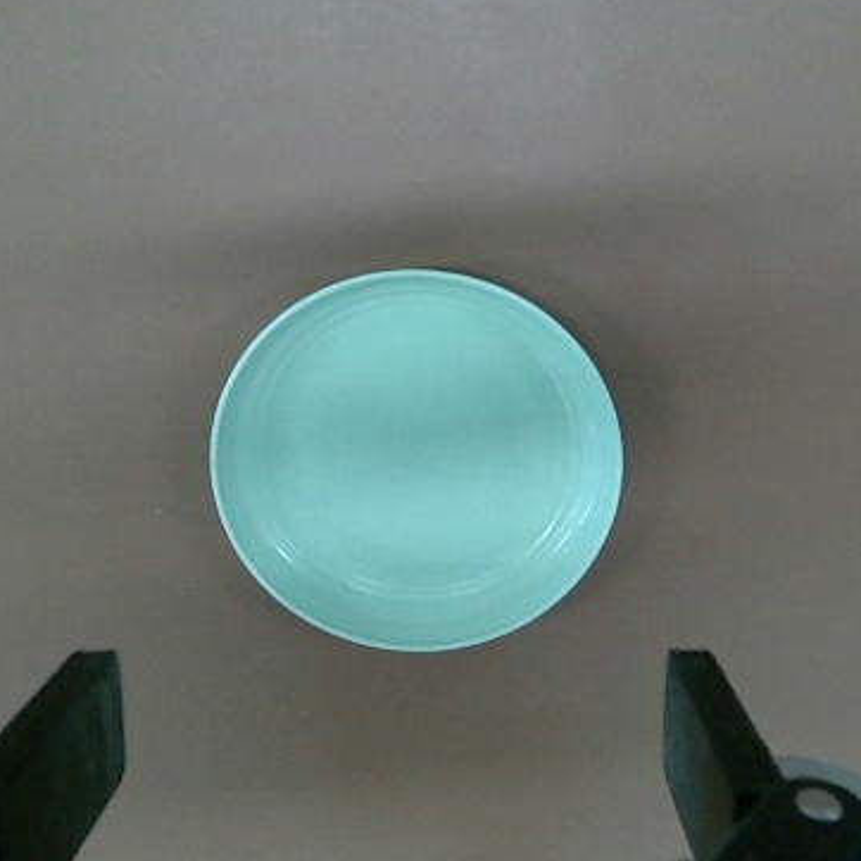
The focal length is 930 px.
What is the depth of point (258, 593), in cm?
48.8
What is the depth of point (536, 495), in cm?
46.5
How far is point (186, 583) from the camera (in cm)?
48.7
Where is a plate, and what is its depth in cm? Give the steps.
Location: (417, 436)
Edges: (234, 369), (598, 551)
Span in the image = sqrt((598 - 234)^2 + (551 - 369)^2) = 407 px
True span: about 19.7 cm
Depth = focal length * true span / span in the image = 930 * 19.7 / 407 = 45.0 cm
